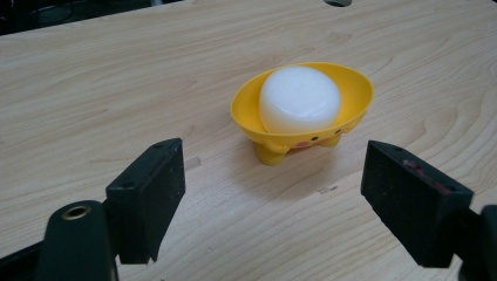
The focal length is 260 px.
- Would the white rounded ball at (299, 100) make it through a 10 centimetres-wide passage?
- yes
- Looking at this photo, is the white rounded ball at (299, 100) or the yellow bowl at (358, 88) farther from where the picture was taken?
- the yellow bowl
- Distance of the white rounded ball at (299, 100) relative to the yellow bowl at (358, 88), in centimeters? Round it.
- 7 centimetres
